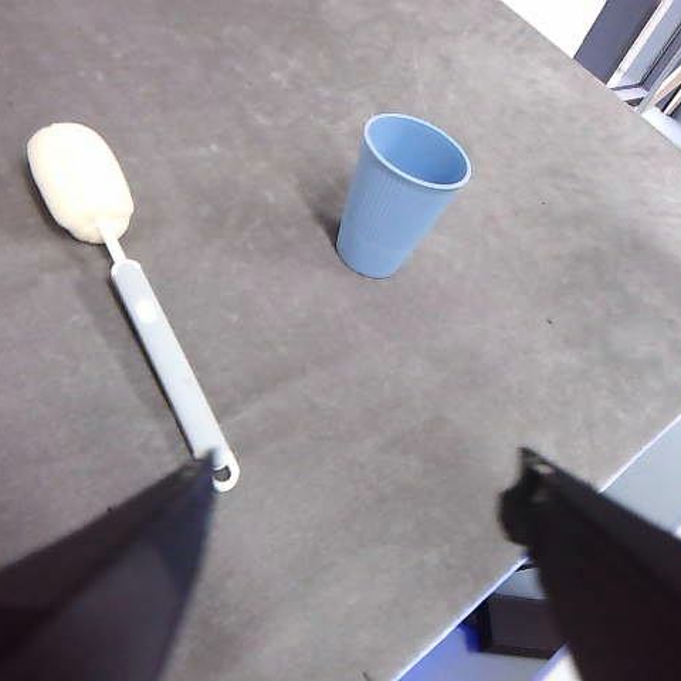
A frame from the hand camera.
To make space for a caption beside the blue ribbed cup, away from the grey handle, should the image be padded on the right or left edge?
Right.
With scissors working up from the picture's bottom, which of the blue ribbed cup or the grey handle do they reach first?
The grey handle.
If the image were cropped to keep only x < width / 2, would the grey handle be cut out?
No.
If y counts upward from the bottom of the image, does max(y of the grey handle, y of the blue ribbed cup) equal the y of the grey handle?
No.
